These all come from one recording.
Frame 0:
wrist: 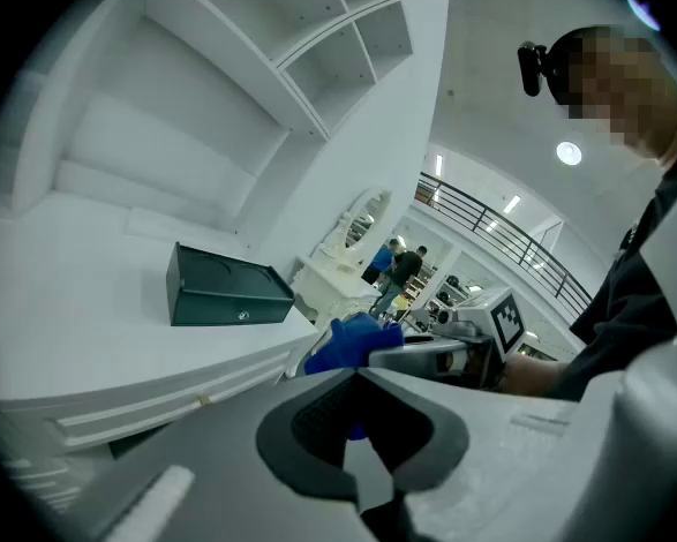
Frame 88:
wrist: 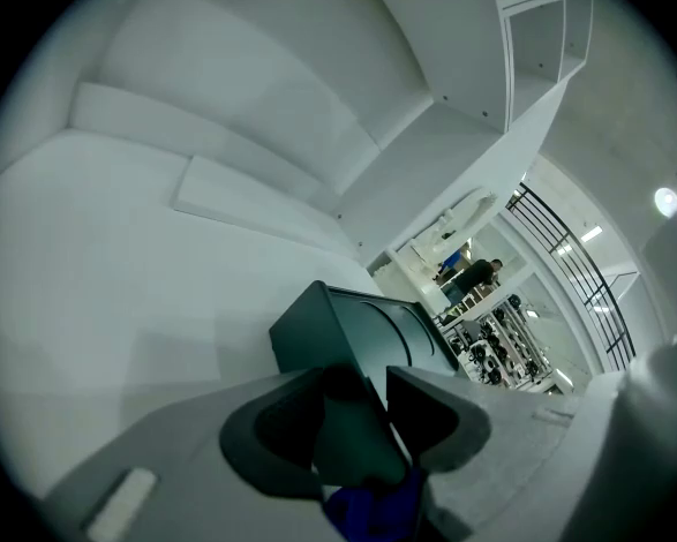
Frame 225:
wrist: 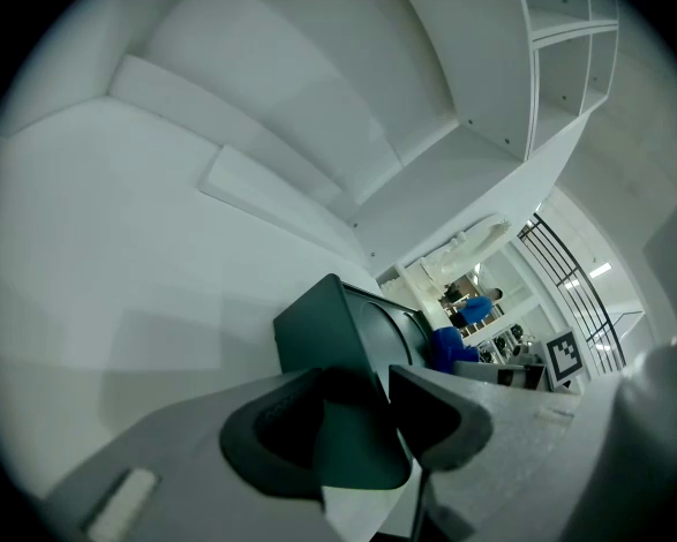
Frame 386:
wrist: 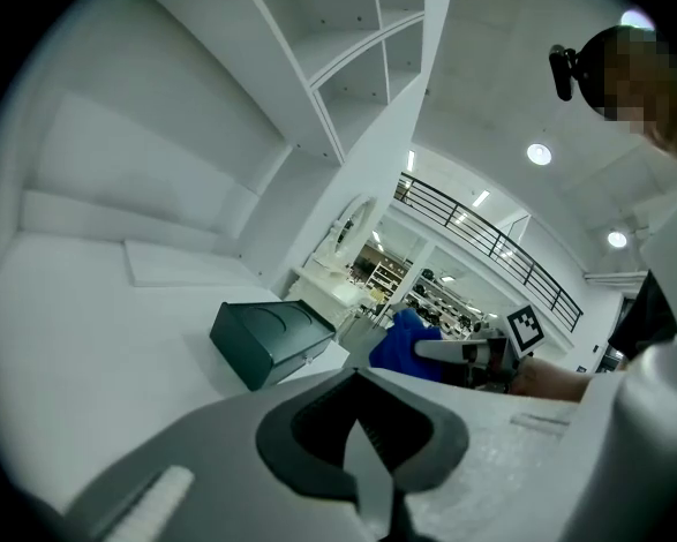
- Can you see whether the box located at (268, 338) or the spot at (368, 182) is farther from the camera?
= spot at (368, 182)
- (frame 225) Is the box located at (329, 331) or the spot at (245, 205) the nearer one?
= box located at (329, 331)
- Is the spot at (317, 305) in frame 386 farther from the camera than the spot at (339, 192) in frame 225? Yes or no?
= yes
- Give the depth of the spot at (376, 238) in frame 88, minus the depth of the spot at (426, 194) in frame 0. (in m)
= -3.290
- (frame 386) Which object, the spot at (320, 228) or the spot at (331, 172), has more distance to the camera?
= spot at (320, 228)
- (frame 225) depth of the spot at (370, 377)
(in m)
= 0.099
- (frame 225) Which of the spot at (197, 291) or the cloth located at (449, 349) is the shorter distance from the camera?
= spot at (197, 291)
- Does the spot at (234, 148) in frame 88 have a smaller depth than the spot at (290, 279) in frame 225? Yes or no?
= no
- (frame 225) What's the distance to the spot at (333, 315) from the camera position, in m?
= 0.128
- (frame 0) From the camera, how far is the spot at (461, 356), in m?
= 0.142
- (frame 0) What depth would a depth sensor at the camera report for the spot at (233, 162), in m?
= 0.574
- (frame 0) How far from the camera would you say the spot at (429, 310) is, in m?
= 3.313
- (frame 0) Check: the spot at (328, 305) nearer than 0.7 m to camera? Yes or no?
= no
